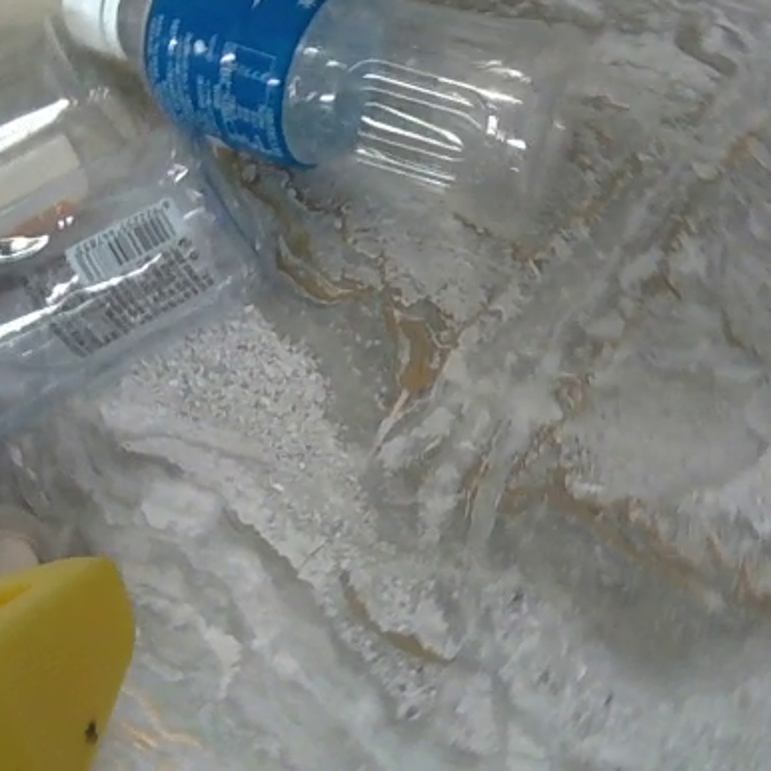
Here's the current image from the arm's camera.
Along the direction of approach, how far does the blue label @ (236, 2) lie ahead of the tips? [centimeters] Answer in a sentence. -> Only counting the approach direction, the blue label @ (236, 2) is forward of the fingertip plane by 15.6 centimeters.
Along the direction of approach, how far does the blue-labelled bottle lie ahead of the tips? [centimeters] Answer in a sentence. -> Only counting the approach direction, the blue-labelled bottle is forward of the fingertip plane by 14.7 centimeters.
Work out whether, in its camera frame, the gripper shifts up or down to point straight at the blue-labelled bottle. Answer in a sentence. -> To aim directly at the blue-labelled bottle, the end effector must shift, in its own camera frame, up.
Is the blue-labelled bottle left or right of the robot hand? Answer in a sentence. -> To center on the blue-labelled bottle, the arm must translate left.
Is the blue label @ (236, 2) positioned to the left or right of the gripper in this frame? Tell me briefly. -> The blue label @ (236, 2) is positioned to the gripper's left.
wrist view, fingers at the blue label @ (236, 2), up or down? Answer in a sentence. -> To be aimed dead at the blue label @ (236, 2), I should move in my camera view up.
